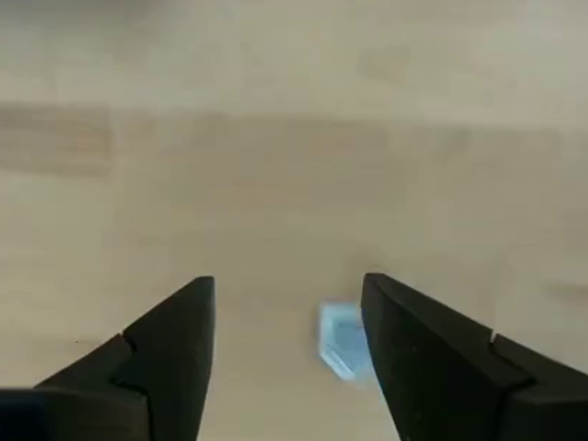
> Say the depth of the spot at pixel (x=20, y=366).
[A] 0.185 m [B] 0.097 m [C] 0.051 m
A
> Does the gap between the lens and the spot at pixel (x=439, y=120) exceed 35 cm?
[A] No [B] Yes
A
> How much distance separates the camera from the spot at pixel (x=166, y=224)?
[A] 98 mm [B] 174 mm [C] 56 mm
B
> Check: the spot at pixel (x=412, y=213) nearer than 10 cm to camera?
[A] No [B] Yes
A
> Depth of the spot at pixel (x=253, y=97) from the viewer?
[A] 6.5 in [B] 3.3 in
A
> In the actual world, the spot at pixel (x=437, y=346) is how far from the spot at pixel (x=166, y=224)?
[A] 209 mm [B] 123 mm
B
